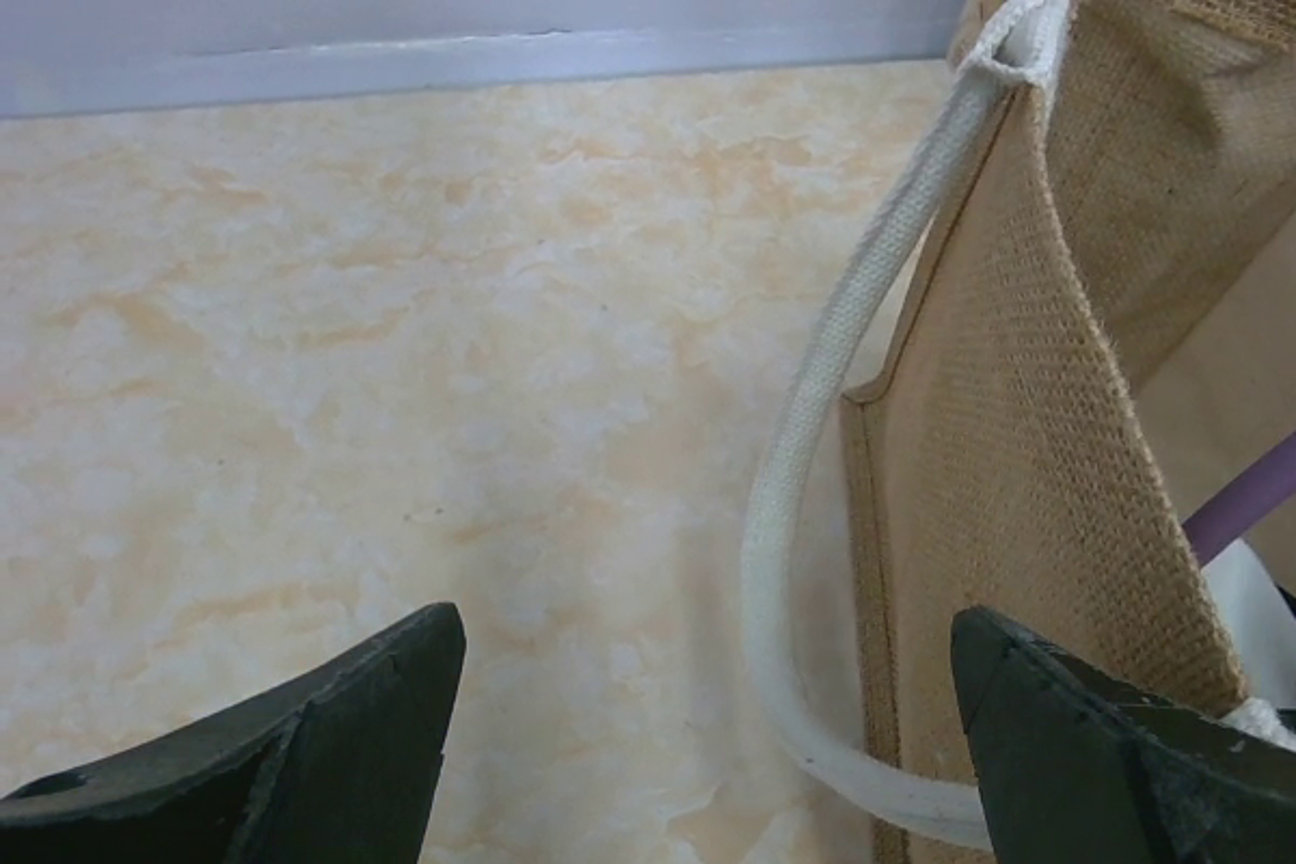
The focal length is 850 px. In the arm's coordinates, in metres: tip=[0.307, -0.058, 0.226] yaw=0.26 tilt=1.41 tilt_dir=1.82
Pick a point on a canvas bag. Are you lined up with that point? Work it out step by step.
Canvas bag: at (1115, 171)
Where the gripper would land if lowered vertically: (671, 844)
Gap right in the image ≈ 0.130 m
Gap up in the image ≈ 0.169 m
Image right, in the arm's axes = (cos(yaw), sin(yaw)) = (cos(0.26), sin(0.26)) = (0.966, 0.257)
Image up, in the arm's axes = (-sin(yaw), cos(yaw)) = (-0.257, 0.966)
Move = gap right × image right + gap up × image up = 0.130 × (0.966, 0.257) + 0.169 × (-0.257, 0.966) = (0.082, 0.197) m
Goal = tip + move = (0.307, -0.058) + (0.082, 0.197) = (0.389, 0.139) m
Length of the move = √(0.082² + 0.197²) = 0.213 m
Lined up (within 0.02 m)? 0.213 ≥ 0.02, so no
